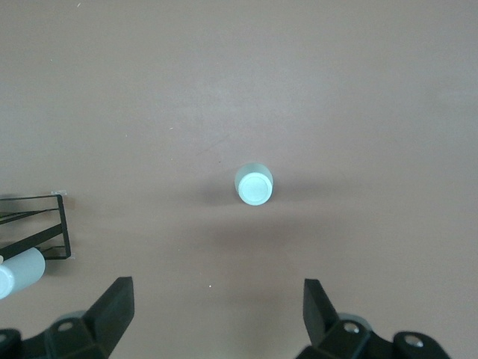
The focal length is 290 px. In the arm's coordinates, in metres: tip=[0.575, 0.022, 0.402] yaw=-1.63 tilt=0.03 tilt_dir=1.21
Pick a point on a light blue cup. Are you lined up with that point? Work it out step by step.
Light blue cup: at (255, 182)
Where the gripper would land: (237, 195)
Error right in the image ≈ 0.029 m
Error up in the image ≈ 0.021 m
Image right, in the arm's axes = (cos(yaw), sin(yaw)) = (cos(-1.63), sin(-1.63)) = (-0.059, -0.998)
Image up, in the arm's axes = (-sin(yaw), cos(yaw)) = (0.998, -0.059)
Move = error right * image right + error up * image up = 0.029 * (-0.059, -0.998) + 0.021 * (0.998, -0.059) = (0.019, -0.030) m
Target = tip + move = (0.575, 0.022) + (0.019, -0.030) = (0.594, -0.008) m
Length of the move = sqrt(0.019^2 + (-0.030)^2) = 0.036 m
Lined up (within 0.02 m)? 0.036 >= 0.02, so no
